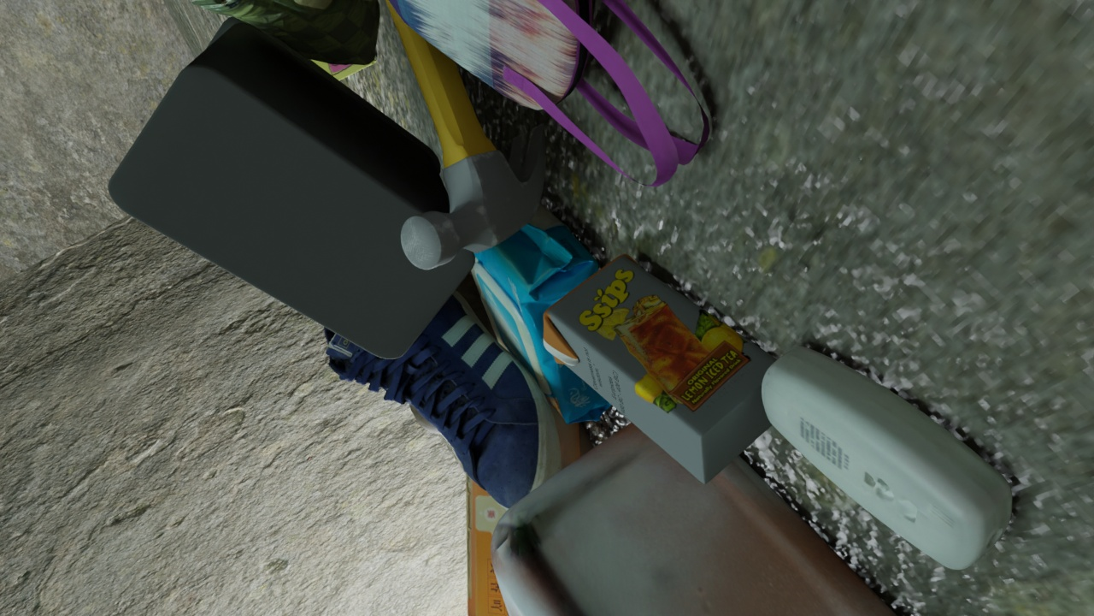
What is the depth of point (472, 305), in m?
0.74
